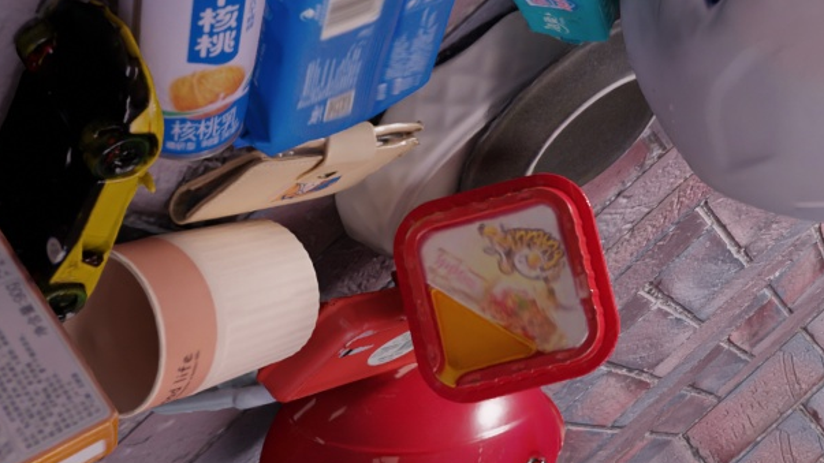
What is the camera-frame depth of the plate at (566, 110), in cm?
76.7
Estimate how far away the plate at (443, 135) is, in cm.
78.4
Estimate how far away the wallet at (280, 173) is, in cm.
64.8
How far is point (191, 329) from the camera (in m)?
0.60
